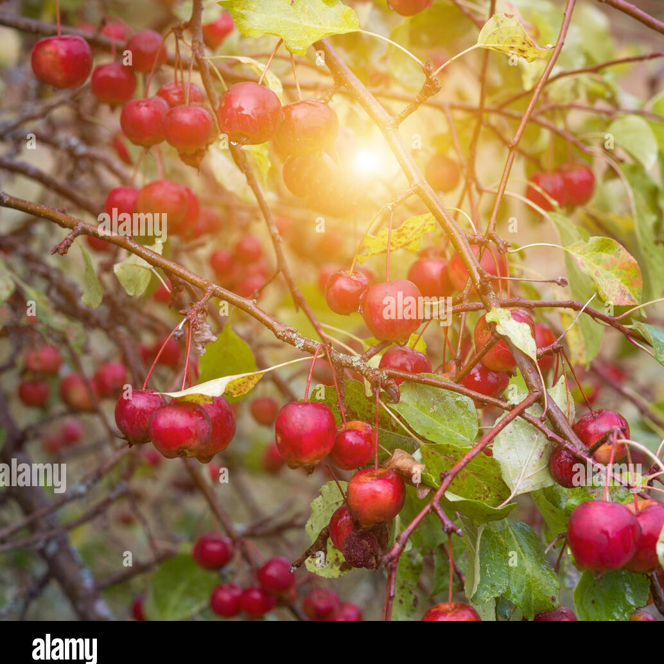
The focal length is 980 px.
**What's the depth of the apple stem at pixel x=376, y=427 in this frame (inches)? Just the number.**
14.9

**What's the depth of the thin red fruit stalk at pixel x=311, y=372 in this frame (inches)? Just the number.**
16.0

**What's the depth of the red crab apple at pixel x=602, y=535 in this frame (inches)? Just the number.**
13.5

**What's the depth of point x=611, y=556 in this frame (inches)? Just the number.**
13.6

**What's the depth of point x=492, y=552 in this frame (inches)? Just the number.**
16.1

**What's the depth of point x=582, y=335 in this frame (inches)? Just the number.**
21.2

**So is point x=163, y=209 further from the camera than 49 in, would you say? True or false?**
False

**How far apart are the apple stem at pixel x=376, y=427 and point x=163, y=209 in real space, point to point (inches)? Just the number.**
8.1

